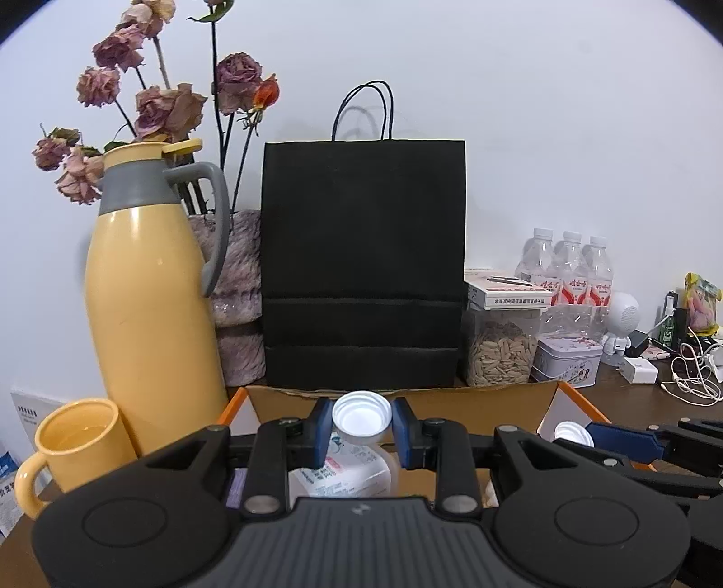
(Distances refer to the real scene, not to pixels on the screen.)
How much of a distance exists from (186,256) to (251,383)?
23.1 cm

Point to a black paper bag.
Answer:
[363,267]

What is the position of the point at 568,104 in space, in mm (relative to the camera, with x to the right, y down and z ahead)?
(369, -398, 416)

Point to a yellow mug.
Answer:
(77, 445)

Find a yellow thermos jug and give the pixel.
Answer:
(149, 294)

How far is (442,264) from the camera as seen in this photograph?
39.7 cm

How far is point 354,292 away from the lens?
0.41 meters

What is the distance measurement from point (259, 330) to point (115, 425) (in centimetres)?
25.1

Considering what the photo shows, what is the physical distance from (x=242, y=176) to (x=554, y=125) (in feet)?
1.74

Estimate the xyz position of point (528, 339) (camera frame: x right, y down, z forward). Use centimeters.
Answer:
(22.9, 1.7, 42.3)

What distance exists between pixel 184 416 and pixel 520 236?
0.54 meters

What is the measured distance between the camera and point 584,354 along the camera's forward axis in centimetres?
41.7

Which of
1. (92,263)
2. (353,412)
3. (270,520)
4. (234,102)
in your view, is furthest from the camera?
(234,102)

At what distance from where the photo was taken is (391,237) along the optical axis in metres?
0.39

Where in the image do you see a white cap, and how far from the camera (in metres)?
(361,413), 0.133 metres

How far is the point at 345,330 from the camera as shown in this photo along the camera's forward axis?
0.43 m

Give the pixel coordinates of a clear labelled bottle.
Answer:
(347, 470)

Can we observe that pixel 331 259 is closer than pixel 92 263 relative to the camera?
No

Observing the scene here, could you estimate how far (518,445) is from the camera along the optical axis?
8.5 cm

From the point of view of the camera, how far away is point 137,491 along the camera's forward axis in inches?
2.14

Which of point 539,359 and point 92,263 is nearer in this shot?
point 92,263

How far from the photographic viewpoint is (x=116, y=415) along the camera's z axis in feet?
0.76
